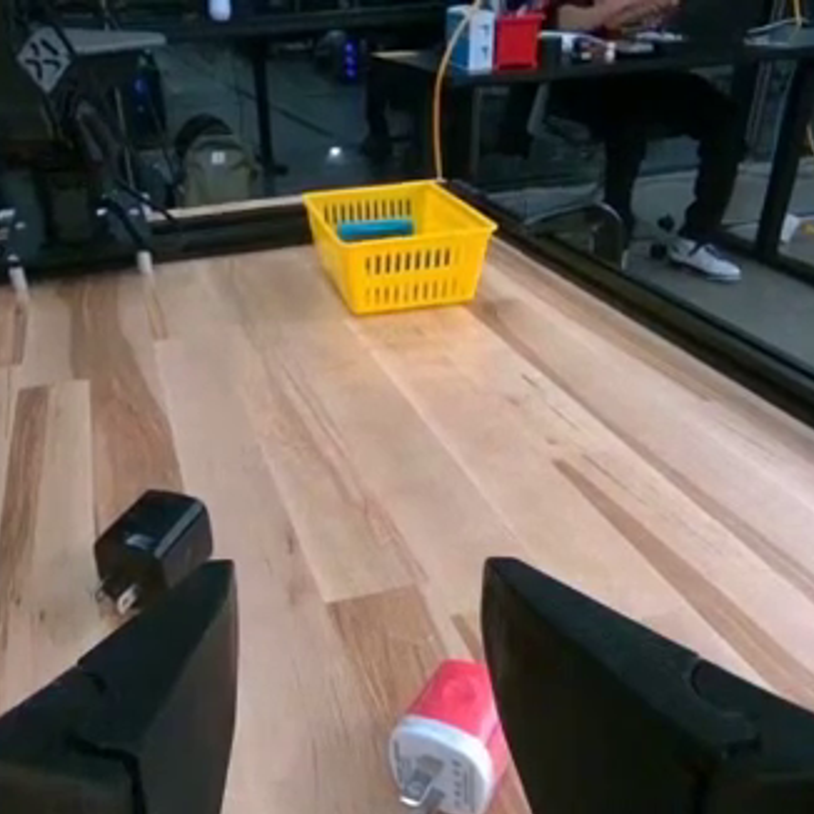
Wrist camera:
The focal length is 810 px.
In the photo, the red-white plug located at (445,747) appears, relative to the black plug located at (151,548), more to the right.
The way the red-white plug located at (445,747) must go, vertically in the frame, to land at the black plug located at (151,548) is up.
